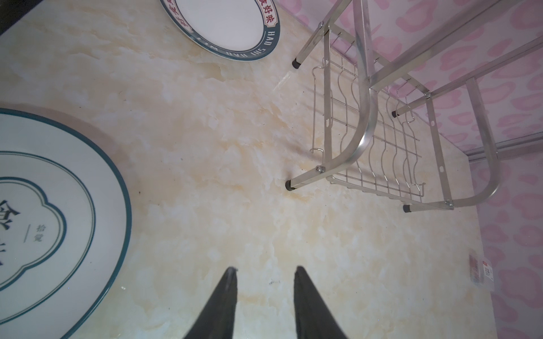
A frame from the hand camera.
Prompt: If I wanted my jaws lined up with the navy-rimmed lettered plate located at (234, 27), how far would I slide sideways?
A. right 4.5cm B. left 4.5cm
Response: B. left 4.5cm

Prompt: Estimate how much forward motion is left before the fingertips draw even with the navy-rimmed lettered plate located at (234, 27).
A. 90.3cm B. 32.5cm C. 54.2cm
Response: B. 32.5cm

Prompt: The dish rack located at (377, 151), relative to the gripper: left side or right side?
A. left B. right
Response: B. right

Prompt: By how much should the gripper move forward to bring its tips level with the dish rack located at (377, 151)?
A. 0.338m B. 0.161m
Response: A. 0.338m

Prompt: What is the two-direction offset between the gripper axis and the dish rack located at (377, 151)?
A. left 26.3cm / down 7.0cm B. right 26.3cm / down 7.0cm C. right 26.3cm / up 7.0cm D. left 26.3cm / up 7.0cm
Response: B. right 26.3cm / down 7.0cm

